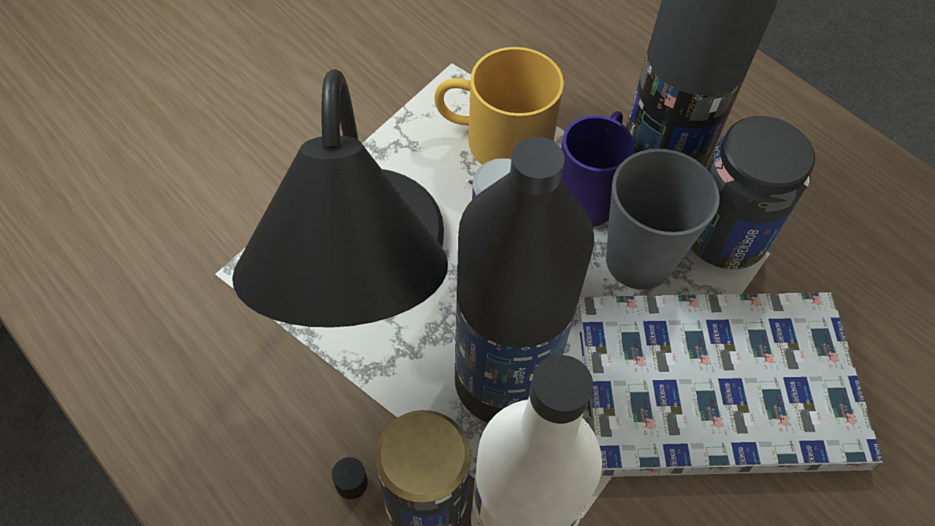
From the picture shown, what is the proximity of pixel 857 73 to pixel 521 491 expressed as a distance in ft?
6.05

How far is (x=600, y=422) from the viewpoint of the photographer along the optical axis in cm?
69.4

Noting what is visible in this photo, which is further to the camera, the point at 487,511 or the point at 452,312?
the point at 452,312

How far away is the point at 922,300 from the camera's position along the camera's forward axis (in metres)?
0.79

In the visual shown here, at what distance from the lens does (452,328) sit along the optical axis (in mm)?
759

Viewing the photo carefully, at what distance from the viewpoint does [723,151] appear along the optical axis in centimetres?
70.7

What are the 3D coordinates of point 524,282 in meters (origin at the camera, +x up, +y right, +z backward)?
(-0.012, 0.035, -0.509)

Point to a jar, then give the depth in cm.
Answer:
(754, 189), 69.5 cm

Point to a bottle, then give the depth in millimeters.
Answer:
(517,277), 508 millimeters

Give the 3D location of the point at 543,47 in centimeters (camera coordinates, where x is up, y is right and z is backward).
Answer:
(24.7, 8.7, -95.1)

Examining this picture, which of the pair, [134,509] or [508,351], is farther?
[134,509]

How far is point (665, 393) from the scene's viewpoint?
0.71m

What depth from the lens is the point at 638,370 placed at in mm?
720

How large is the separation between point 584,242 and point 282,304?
19.4 centimetres

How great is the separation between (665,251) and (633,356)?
0.316 feet

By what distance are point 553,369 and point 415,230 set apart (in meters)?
0.18

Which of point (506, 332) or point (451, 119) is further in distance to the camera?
point (451, 119)

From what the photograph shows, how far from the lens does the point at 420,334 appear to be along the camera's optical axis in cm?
75.5

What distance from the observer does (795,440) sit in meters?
0.69
